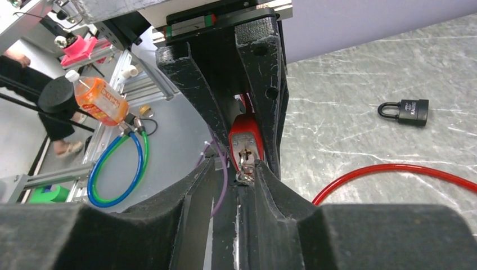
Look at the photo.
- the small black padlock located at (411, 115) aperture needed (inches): 2.0
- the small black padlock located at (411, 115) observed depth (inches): 19.0
